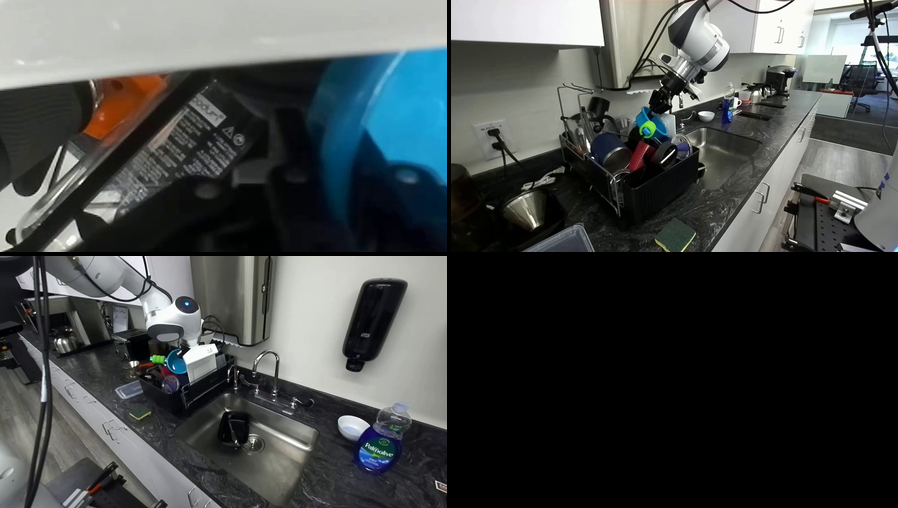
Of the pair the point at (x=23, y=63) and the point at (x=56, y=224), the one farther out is the point at (x=56, y=224).
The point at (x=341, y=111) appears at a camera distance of 15 cm.
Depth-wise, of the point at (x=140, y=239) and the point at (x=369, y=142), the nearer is the point at (x=140, y=239).
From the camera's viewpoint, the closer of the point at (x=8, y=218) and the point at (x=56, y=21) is the point at (x=56, y=21).
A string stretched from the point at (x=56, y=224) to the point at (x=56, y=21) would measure 19 cm.
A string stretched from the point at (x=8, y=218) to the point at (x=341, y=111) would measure 36 cm.
